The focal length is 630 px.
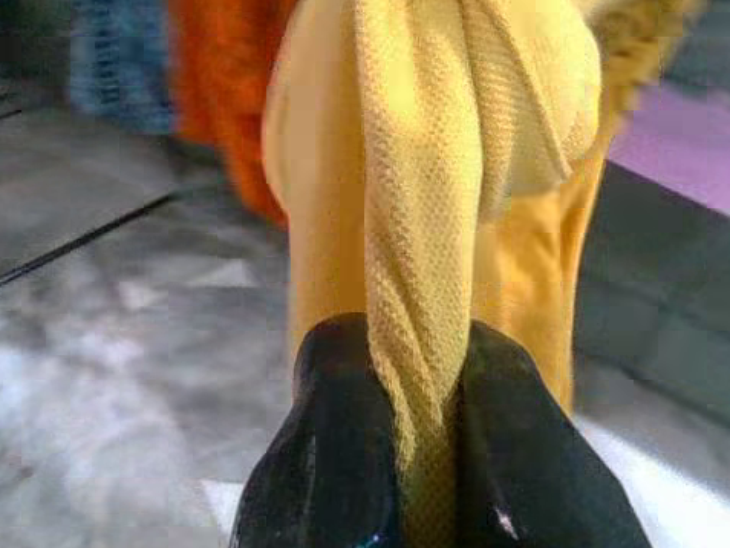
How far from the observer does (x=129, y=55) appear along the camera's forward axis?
0.70 meters

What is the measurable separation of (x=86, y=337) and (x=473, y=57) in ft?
3.65

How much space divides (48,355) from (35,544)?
0.33m

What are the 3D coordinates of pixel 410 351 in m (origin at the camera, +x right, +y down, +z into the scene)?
(0.005, 0.009, 0.068)

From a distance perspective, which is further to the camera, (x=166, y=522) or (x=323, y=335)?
(x=166, y=522)

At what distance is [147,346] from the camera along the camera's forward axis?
41.64 inches

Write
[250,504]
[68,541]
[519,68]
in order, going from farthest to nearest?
[68,541], [519,68], [250,504]

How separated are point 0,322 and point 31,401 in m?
0.21

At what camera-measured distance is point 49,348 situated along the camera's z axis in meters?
1.05

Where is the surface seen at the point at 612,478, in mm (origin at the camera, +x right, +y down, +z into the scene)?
(25, 21, 61)

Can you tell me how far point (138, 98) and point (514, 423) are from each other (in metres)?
0.77

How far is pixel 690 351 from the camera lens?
931 millimetres

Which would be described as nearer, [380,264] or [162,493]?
[380,264]

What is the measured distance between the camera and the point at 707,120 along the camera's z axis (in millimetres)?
942

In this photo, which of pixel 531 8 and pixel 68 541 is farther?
pixel 68 541

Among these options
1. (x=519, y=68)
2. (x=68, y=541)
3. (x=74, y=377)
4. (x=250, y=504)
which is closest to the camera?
(x=250, y=504)

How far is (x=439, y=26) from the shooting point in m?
0.08

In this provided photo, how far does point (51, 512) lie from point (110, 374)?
0.24m

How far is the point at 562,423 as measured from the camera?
2.53 inches

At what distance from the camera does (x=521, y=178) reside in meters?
0.09

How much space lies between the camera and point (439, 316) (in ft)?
0.23

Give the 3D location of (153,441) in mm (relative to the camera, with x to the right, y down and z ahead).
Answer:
(-316, 251, 914)

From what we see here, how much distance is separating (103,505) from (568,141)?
0.91 m
